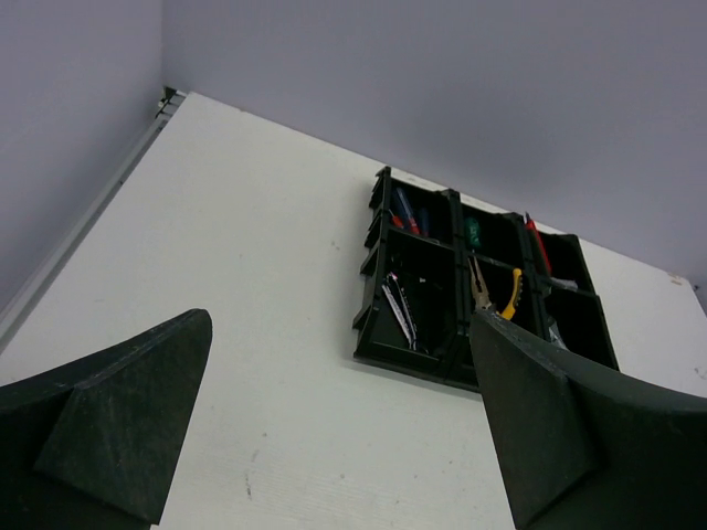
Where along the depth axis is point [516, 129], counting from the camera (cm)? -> 72.5
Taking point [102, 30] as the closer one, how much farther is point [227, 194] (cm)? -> 12.5
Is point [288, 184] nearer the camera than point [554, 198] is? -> Yep.
